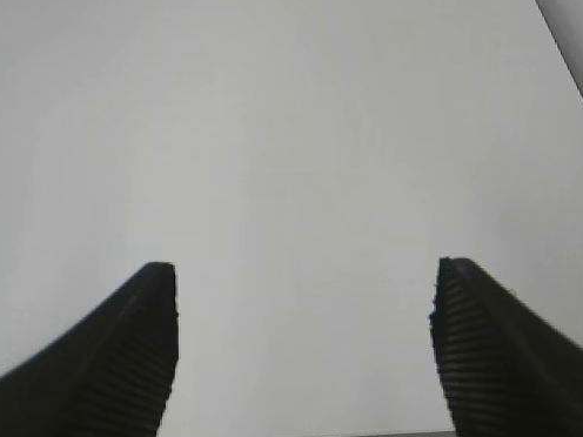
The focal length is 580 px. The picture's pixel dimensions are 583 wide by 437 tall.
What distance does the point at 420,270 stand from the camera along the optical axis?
390 millimetres

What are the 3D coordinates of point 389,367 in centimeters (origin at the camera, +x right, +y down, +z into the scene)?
(5.9, 9.0, 35.4)

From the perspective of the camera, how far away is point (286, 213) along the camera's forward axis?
1.343 feet

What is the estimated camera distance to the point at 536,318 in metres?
0.094

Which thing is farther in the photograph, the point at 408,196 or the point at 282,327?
the point at 408,196

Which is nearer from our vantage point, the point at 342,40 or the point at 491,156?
the point at 491,156

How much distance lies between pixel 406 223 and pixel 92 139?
24.0cm

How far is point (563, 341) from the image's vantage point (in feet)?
0.284

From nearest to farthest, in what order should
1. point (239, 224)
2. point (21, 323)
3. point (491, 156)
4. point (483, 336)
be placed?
point (483, 336), point (21, 323), point (239, 224), point (491, 156)

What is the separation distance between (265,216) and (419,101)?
0.571ft

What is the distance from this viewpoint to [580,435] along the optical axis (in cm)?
6.4

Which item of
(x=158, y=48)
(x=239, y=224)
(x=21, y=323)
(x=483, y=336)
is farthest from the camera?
(x=158, y=48)

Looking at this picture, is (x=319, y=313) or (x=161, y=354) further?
(x=319, y=313)

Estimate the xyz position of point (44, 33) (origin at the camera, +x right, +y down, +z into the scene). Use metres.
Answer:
(-0.210, -0.157, 0.494)

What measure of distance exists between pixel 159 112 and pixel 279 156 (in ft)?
0.337

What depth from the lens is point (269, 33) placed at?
513 mm

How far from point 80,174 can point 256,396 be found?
202 mm

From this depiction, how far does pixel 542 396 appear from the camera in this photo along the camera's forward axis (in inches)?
2.90

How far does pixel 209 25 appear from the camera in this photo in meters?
0.514

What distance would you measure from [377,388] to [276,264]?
10.0cm

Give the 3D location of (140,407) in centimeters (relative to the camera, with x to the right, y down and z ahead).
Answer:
(-2.5, 3.1, 10.0)

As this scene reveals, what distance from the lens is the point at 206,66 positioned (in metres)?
0.486

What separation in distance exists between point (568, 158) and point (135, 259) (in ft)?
1.107
